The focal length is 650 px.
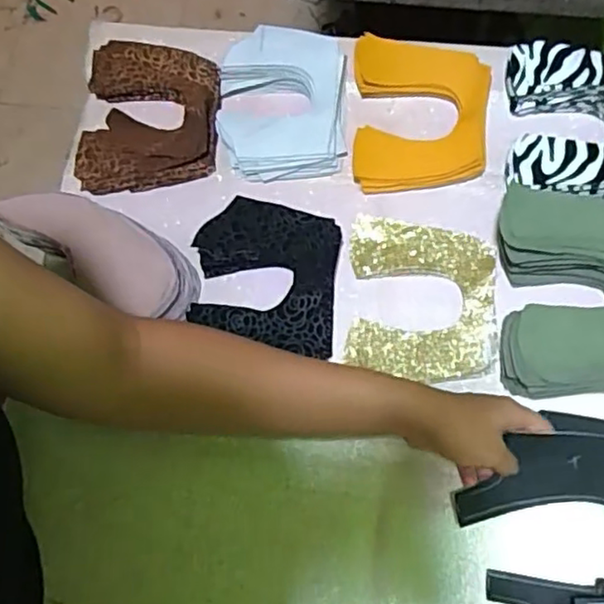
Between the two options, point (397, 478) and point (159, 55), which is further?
point (159, 55)

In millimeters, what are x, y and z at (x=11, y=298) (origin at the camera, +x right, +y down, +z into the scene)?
(-135, -2, 308)

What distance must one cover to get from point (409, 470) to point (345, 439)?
6.0 cm

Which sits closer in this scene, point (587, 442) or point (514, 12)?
point (587, 442)

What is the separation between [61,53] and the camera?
1684 mm

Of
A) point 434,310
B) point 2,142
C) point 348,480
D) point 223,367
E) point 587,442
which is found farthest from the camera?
point 2,142

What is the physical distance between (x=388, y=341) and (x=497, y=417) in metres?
0.14

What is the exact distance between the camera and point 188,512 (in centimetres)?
55.1

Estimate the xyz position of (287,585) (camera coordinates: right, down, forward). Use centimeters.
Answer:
(-1.1, 22.7, 52.6)

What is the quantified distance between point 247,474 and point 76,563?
15.5cm

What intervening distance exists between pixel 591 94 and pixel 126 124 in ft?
1.53

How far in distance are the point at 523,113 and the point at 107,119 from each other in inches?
16.78

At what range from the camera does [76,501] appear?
22.23 inches

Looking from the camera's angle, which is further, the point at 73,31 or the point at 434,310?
the point at 73,31

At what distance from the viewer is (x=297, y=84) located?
2.194ft

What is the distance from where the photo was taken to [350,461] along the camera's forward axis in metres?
0.55

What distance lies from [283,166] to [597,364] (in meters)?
0.34

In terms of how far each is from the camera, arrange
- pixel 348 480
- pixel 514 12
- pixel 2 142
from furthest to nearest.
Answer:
pixel 2 142 > pixel 514 12 > pixel 348 480

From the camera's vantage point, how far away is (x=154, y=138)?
0.66 metres

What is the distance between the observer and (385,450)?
21.57 inches

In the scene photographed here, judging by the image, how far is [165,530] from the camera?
54.8 centimetres

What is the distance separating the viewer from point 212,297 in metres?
0.62

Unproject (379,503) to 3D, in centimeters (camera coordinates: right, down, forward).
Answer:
(6.5, 16.6, 53.6)
